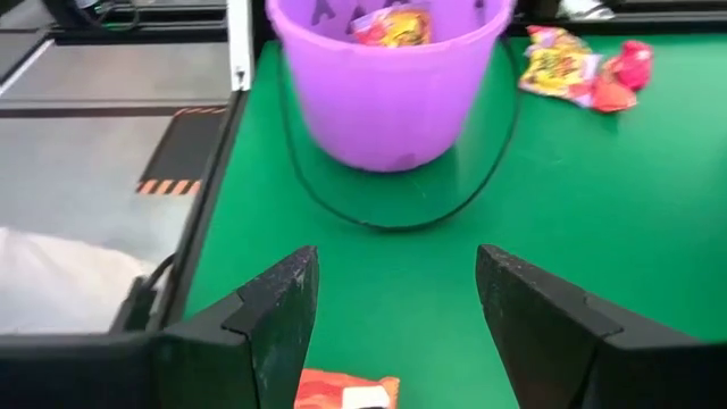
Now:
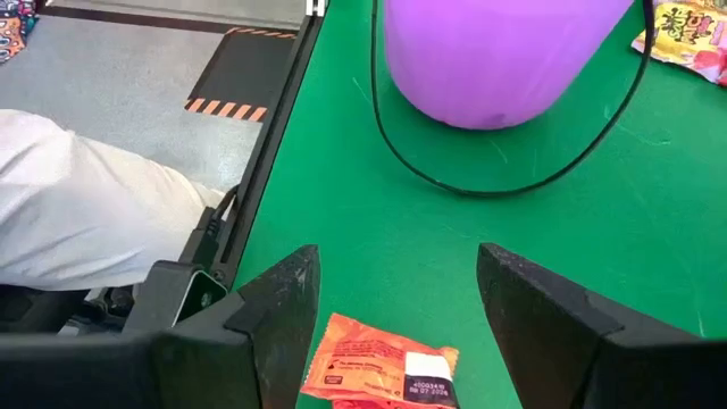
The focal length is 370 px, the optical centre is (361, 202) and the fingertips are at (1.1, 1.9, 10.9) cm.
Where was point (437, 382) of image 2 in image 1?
out of view
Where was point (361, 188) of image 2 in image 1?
[293, 239]
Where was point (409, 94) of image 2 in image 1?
[327, 150]
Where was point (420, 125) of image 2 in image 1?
[344, 175]
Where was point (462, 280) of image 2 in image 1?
[397, 311]
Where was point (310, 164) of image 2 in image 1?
[244, 224]
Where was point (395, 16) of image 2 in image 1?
[302, 83]
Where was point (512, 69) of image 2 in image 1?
[405, 115]
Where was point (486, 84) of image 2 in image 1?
[388, 131]
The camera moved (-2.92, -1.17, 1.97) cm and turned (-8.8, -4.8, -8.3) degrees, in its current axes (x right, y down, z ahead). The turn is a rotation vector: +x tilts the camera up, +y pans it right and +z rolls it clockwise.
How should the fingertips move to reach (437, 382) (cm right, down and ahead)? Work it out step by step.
Same point in image 1: out of view, so can't triangulate
Depth by eye: about 18.7 cm
Right of the camera = (x - centre x) * depth / focal length = (437 - 361) * 18.7 / 370 = 3.8 cm
Down from the camera = (y - centre y) * depth / focal length = (382 - 202) * 18.7 / 370 = 9.1 cm
Offset = (right, down, depth) - fingertips = (3.8, 9.1, 18.7) - (1.1, 1.9, 10.9) = (2.7, 7.2, 7.8) cm
Is that point where the fingertips would close? no
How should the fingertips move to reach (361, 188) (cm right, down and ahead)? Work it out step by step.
Same point in image 1: (293, 239)
Lens distortion: small
With the camera's turn undone = (293, 239) rotated by (8.8, 4.8, 8.3) degrees = (324, 174)
Disparity in x = 324 - 361 = -37 px
Pixels from centre = 324 - 361 = -37 px
Depth = (focal length * move right - pixels from centre * move ahead) / disparity = (370 * (-2.92) - (-37) * 1.97) / (-37) = (-1080.4 - (-72.89)) / (-37) = -1007.51 / (-37) = 27.2 cm
Right of the camera = (x - centre x) * depth / focal length = (361 - 361) * 27.2 / 370 = 0.0 cm
Down from the camera = (y - centre y) * depth / focal length = (188 - 202) * 27.2 / 370 = -1.0 cm
Offset = (right, down, depth) - fingertips = (0.0, -1.0, 27.2) - (1.1, 1.9, 10.9) = (-1.1, -2.9, 16.3) cm
Is that point where the fingertips would close? no
